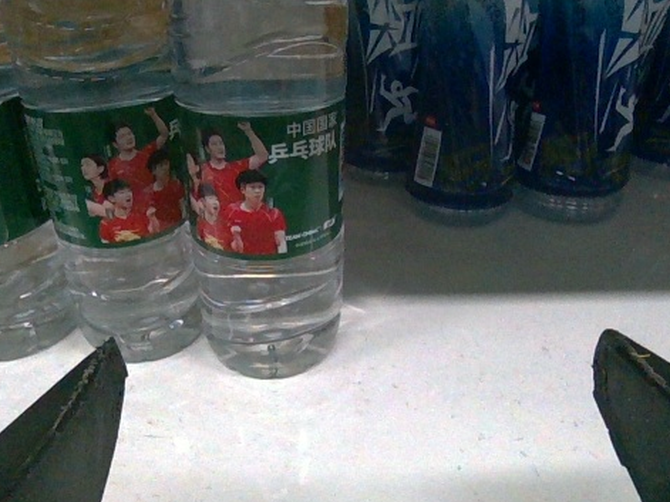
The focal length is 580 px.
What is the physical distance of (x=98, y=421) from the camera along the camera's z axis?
0.282 feet

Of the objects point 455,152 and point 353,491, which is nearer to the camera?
point 353,491

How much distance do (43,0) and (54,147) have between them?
4.8 centimetres

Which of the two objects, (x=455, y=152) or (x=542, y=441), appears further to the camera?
(x=455, y=152)

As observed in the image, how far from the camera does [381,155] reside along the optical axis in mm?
399

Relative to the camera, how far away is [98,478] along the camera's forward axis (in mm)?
88

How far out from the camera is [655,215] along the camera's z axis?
1.247 feet

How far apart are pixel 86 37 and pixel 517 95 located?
24.9 cm

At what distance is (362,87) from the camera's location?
1.269 feet

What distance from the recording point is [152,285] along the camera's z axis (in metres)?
0.234

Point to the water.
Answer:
(263, 191)

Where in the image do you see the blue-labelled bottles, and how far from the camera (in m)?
[505, 84], 0.326 m

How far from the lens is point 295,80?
18.2cm

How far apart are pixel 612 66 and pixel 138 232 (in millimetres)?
268

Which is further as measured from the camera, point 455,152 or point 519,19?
point 455,152

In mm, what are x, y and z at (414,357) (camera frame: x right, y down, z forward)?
(35, 48, 259)

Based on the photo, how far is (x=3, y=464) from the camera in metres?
0.069

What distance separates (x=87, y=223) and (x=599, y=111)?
283 mm

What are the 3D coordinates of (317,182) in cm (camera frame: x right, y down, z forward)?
(-0.6, -2.4, 20.1)

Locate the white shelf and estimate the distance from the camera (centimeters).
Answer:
(477, 411), 23.3 centimeters
